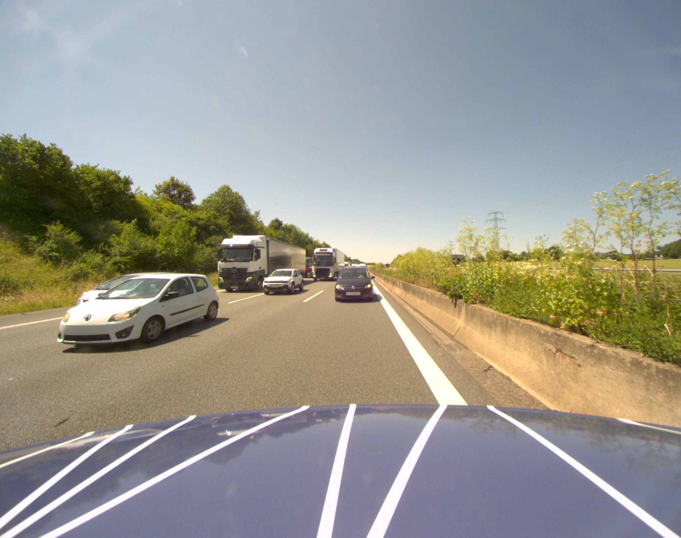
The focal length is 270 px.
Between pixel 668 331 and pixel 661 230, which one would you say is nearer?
pixel 668 331

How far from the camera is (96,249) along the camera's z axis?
71.6 feet

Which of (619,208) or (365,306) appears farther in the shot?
(365,306)

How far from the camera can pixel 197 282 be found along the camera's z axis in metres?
7.96

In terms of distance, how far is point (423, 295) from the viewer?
905 cm

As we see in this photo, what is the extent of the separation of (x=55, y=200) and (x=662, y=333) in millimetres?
32000

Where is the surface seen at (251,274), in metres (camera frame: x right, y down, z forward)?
(-5.75, 0.36, 17.93)

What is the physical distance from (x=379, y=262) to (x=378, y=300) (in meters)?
34.0

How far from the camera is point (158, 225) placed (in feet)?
97.2

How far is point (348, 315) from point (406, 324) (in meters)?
2.35

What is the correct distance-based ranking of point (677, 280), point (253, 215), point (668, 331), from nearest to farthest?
point (668, 331) < point (677, 280) < point (253, 215)

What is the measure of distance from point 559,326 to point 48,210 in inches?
1239

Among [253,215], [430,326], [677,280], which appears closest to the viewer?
[430,326]

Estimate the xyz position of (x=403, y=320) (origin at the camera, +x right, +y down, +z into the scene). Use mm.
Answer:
(2030, 1620, 8327)

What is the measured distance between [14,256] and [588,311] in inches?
1031

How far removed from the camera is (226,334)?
23.6ft

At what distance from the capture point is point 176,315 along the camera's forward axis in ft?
22.0

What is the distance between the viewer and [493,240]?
210 inches

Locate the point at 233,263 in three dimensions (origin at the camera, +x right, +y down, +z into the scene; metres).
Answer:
(-6.91, -0.35, 17.88)

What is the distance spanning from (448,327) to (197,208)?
145ft

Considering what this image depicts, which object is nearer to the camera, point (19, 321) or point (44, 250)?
point (19, 321)

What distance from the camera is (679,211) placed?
7.95ft

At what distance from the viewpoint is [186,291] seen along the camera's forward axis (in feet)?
24.8
